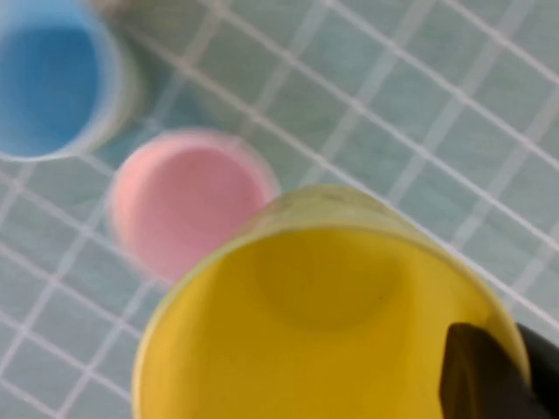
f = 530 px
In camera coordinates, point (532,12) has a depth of 12.1 in.
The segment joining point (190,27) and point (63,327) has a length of 8.0 in.
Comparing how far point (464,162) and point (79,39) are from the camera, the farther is point (464,162).
